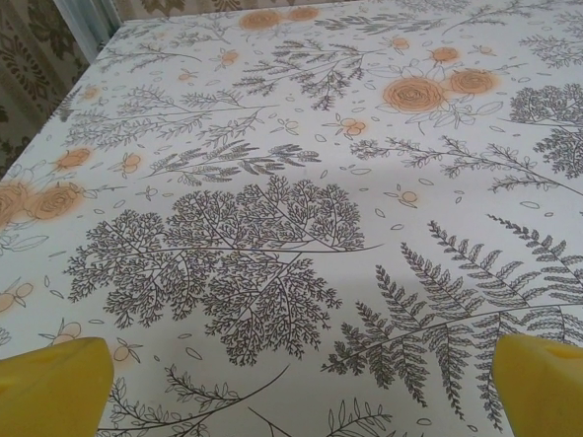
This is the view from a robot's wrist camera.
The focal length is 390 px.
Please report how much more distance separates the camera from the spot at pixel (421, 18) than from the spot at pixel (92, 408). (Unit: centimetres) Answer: 23.8 cm
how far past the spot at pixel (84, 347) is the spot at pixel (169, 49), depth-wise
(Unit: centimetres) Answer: 26.1 cm
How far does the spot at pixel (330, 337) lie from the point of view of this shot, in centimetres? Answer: 16.3 cm
